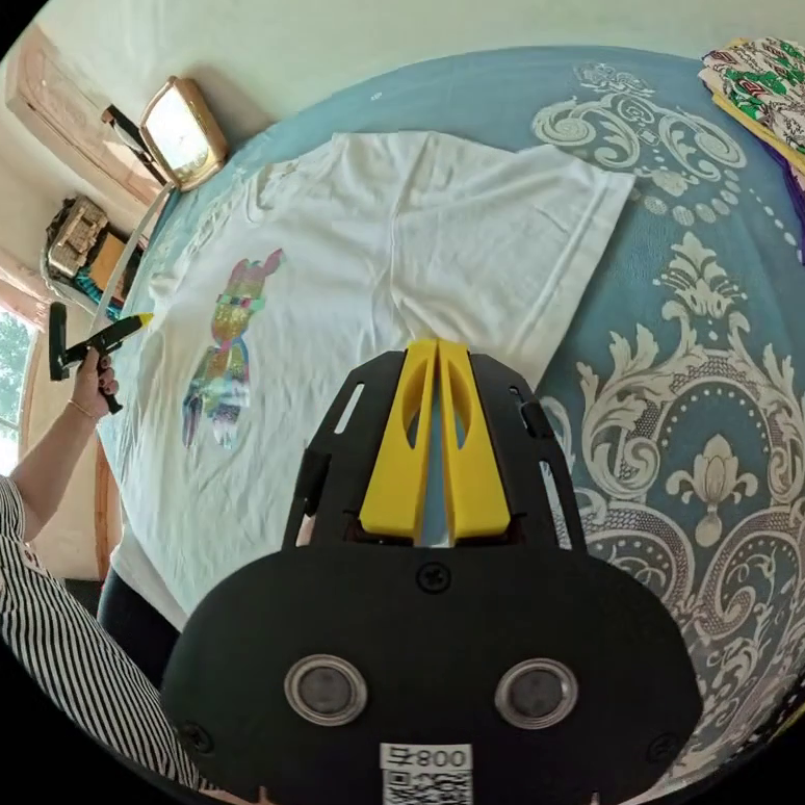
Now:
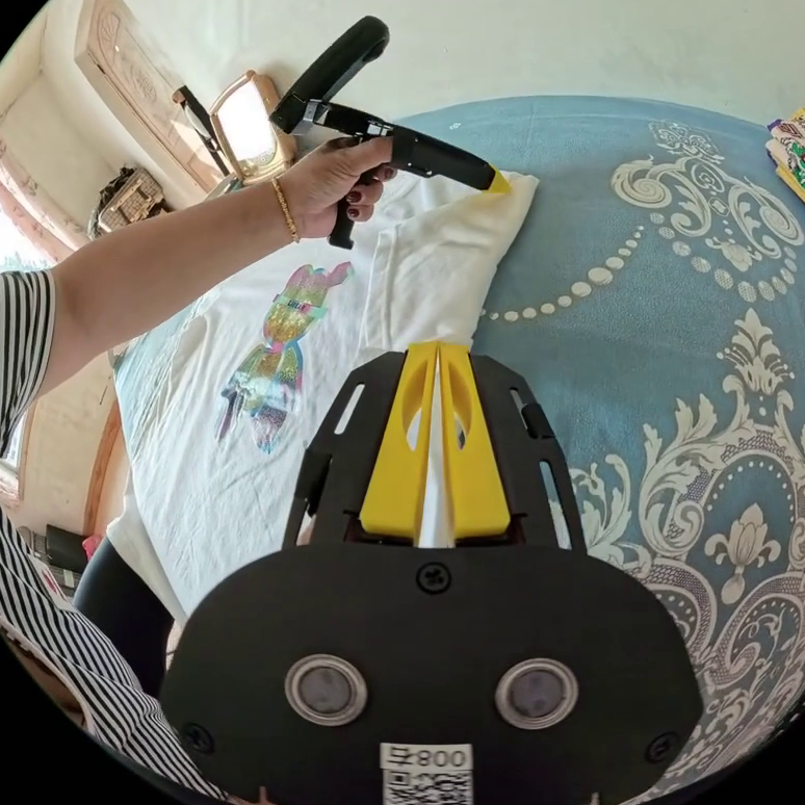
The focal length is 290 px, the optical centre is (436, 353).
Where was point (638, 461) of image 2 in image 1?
[575, 401]
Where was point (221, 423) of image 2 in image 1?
[187, 430]
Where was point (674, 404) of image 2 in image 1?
[608, 337]
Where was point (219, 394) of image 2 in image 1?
[182, 403]
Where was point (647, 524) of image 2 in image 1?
[595, 466]
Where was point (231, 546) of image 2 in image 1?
[214, 547]
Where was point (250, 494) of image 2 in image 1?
[221, 493]
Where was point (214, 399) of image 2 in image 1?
[179, 409]
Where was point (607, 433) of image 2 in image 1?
[539, 375]
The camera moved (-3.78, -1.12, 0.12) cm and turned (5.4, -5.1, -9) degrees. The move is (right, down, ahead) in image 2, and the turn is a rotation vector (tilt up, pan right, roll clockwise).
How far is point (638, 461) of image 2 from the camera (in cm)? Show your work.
Match in image 1: (575, 401)
Lens distortion: too large to triangulate
Depth by eye ≈ 15.7 cm
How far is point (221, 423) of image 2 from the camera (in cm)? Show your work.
Match in image 1: (187, 430)
Lens distortion: too large to triangulate
Depth by eye ≈ 32.3 cm
